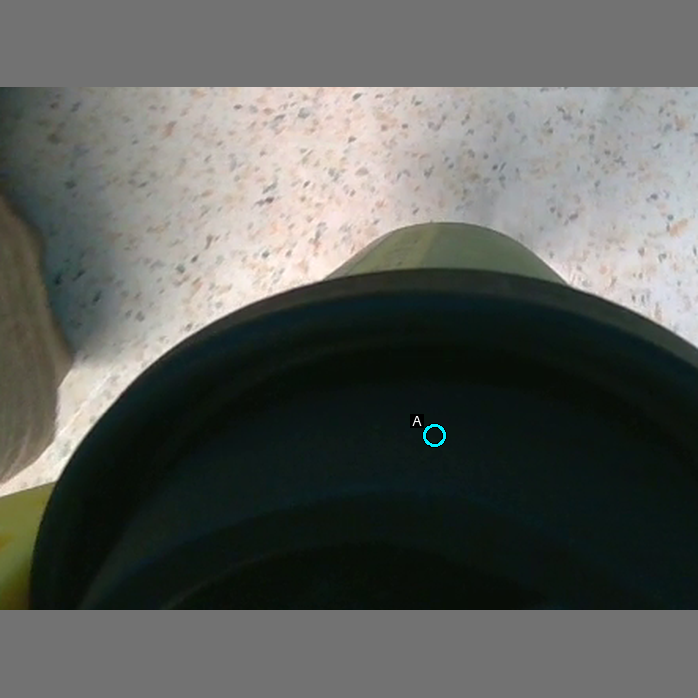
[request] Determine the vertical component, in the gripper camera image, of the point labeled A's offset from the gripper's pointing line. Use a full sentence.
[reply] In the end effector's frame, the point labeled A's up/down displacement from the approach line is 0.04 meters up.
